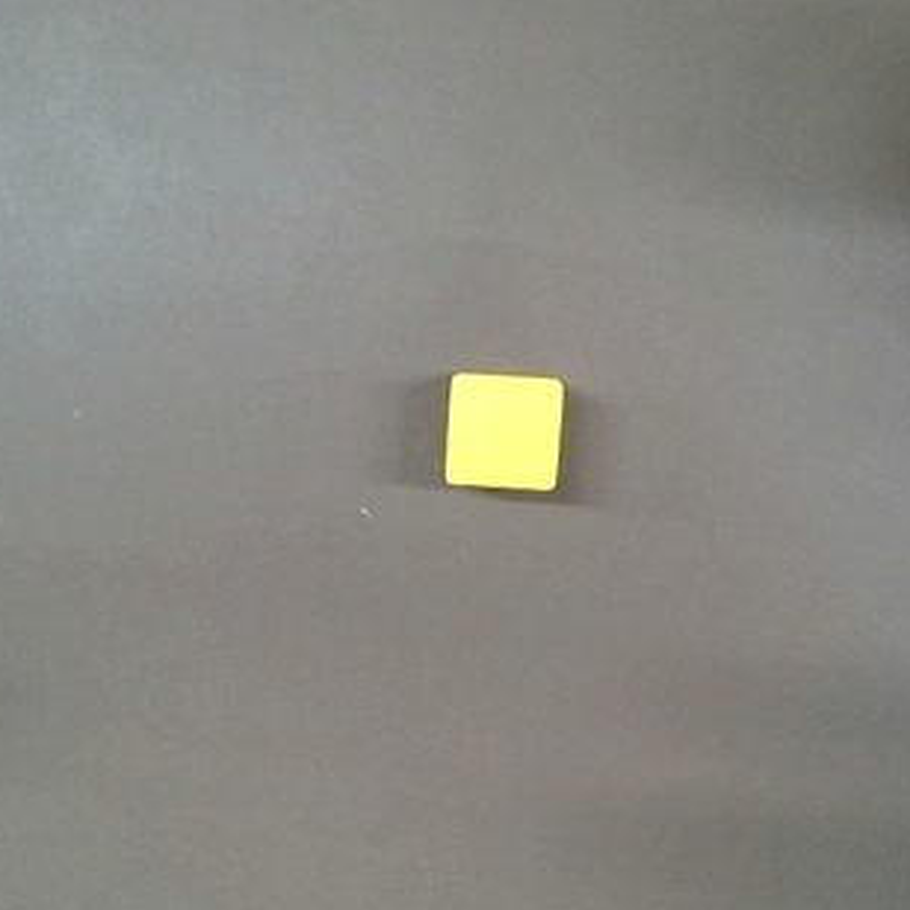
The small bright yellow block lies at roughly 52 centimetres from the camera.
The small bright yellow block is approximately 5 centimetres in width.
